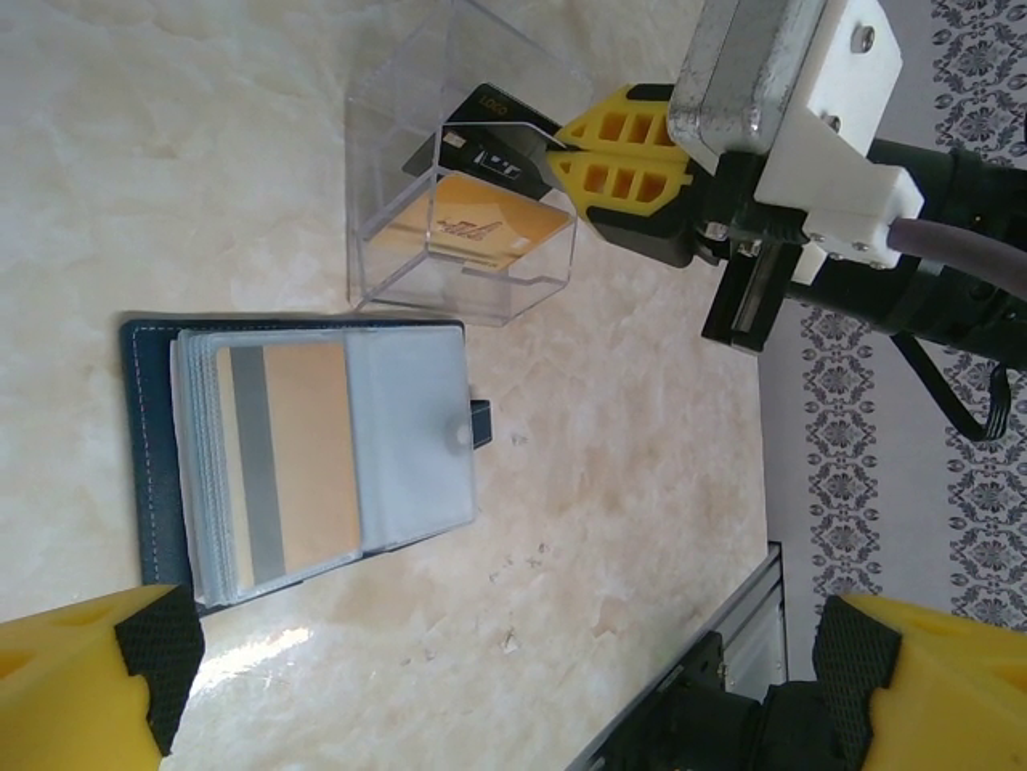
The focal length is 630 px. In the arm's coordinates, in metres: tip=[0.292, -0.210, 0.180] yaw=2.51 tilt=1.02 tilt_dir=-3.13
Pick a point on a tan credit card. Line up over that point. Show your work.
Tan credit card: at (305, 450)
Going straight down, the gripper lands at: (87, 525)
Gap right in the image ≈ 0.069 m
Gap up in the image ≈ 0.023 m
Image right, in the arm's axes = (cos(yaw), sin(yaw)) = (cos(2.51), sin(2.51)) = (-0.807, 0.590)
Image up, in the arm's axes = (-sin(yaw), cos(yaw)) = (-0.590, -0.807)
Move = gap right × image right + gap up × image up = 0.069 × (-0.807, 0.590) + 0.023 × (-0.590, -0.807) = (-0.069, 0.022) m
New position = tip + move = (0.292, -0.210) + (-0.069, 0.022) = (0.223, -0.188) m
Length of the move = √((-0.069)² + 0.022²) = 0.072 m
Lined up before moving (within 0.02 m)? 0.072 ≥ 0.02, so no
